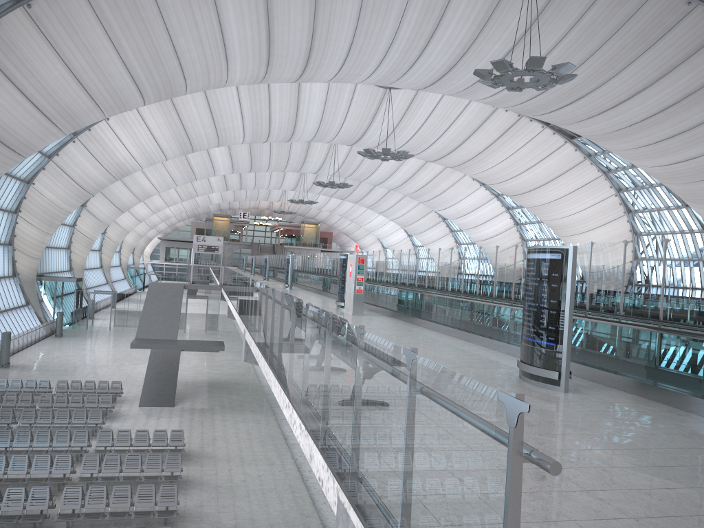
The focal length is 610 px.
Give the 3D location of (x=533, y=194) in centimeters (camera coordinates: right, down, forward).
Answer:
(1587, -609, 5322)

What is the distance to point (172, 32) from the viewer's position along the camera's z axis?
25505 millimetres

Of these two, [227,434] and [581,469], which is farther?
[227,434]

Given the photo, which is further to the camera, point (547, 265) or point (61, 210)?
point (61, 210)

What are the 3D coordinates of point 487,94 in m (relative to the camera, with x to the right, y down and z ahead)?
(7.77, -9.75, 35.07)

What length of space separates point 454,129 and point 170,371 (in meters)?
29.5

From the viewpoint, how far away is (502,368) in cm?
955

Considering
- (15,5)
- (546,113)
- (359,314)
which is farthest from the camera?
(546,113)

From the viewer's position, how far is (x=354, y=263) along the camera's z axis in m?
18.4

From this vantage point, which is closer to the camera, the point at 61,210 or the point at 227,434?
the point at 227,434

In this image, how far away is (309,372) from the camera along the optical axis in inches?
211

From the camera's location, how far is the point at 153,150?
147 feet

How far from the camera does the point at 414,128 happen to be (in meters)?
47.7

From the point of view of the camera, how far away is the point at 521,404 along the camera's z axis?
1836 millimetres

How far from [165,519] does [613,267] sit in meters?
11.5

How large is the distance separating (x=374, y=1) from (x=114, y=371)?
75.0ft

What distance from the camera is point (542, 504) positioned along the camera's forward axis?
3.88 meters

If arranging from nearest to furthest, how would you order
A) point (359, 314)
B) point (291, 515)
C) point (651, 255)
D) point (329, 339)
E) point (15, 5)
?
point (329, 339), point (651, 255), point (291, 515), point (359, 314), point (15, 5)

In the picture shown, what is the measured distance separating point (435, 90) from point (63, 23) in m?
20.3

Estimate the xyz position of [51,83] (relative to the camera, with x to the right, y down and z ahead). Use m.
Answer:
(-12.46, -7.50, 25.32)

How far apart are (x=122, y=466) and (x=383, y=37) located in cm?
2144

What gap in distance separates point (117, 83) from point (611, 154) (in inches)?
1401

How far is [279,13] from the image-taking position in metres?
26.1
